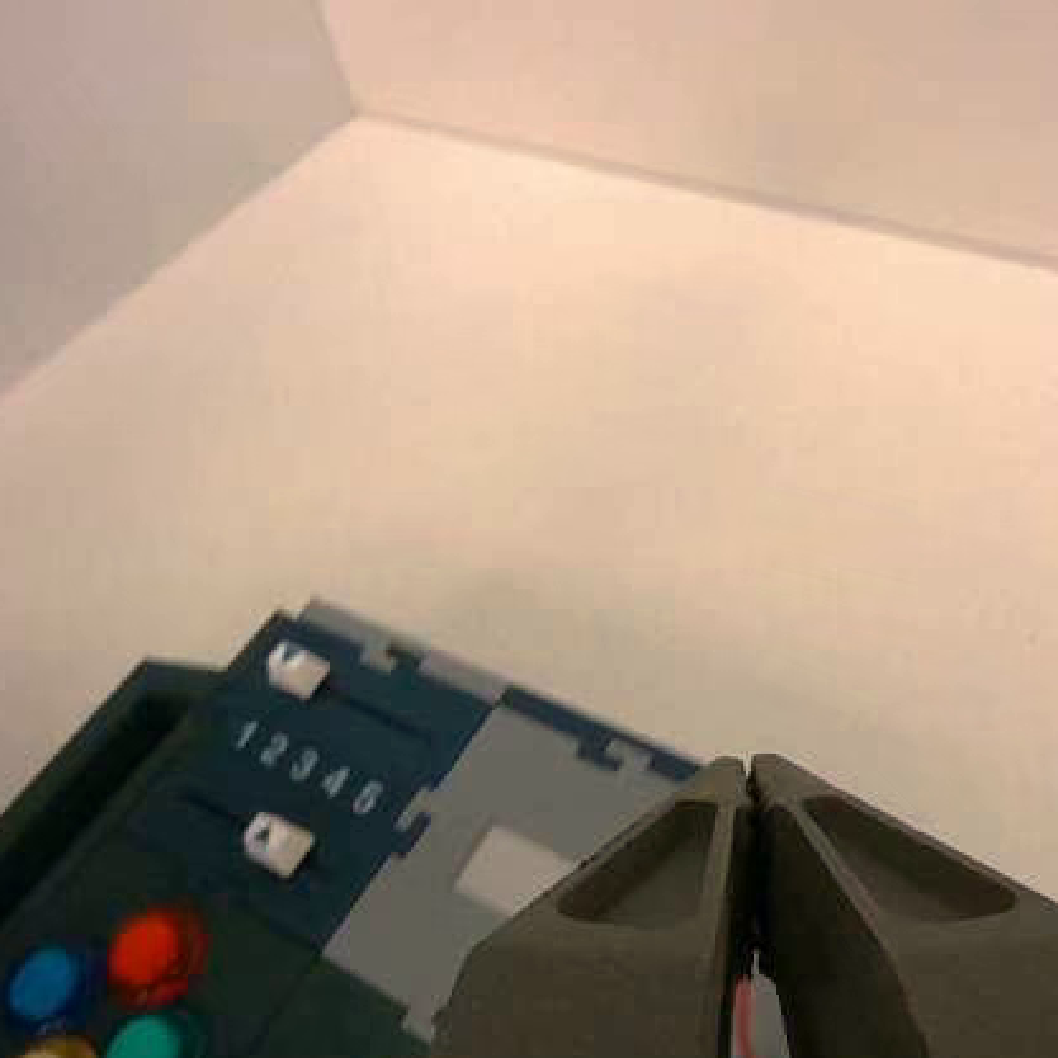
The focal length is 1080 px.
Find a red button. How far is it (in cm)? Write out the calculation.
Location: (161, 945)
Endpoints: (107, 957), (204, 957)
Apparent size = 204 - 107 = 97 px
Real size ≈ 3.0 cm
Depth = focal length × real size / apparent size = 1080 × 3.0 / 97 = 33.4 cm
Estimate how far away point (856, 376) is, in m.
0.570
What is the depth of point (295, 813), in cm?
36.6
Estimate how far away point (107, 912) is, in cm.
35.6
